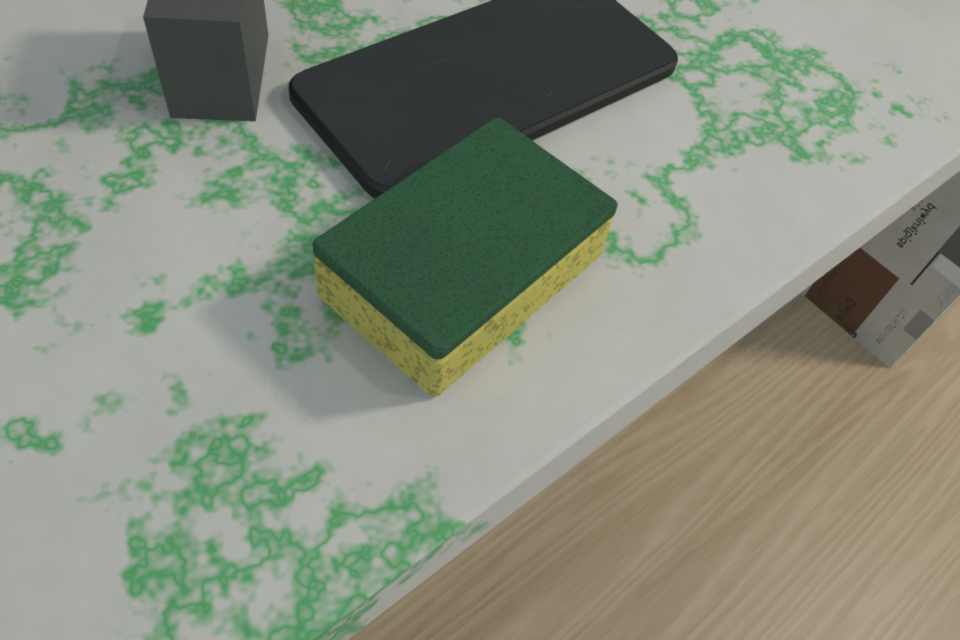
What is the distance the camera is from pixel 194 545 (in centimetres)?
24.0

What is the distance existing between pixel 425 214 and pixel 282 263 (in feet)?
0.188

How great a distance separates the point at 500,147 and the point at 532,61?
0.263 feet

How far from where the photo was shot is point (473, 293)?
262mm

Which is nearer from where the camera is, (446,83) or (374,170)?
(374,170)

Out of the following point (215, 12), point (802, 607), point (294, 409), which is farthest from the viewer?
point (802, 607)

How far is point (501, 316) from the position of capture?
10.61 inches

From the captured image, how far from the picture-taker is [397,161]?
12.61 inches

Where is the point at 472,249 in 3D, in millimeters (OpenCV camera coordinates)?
(-2, -23, 272)

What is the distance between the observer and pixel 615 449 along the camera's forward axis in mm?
1014

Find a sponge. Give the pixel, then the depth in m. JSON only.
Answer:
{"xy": [462, 252], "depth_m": 0.271}

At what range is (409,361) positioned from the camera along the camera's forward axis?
267 millimetres

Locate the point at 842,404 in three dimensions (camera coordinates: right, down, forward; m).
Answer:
(0.463, 0.108, 1.081)

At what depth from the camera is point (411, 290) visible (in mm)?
261

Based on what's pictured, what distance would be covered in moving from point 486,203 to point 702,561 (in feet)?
2.527

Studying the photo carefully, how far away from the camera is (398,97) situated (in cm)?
34.0

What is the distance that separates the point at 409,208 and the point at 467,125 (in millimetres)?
71

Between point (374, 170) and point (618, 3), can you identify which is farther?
point (618, 3)
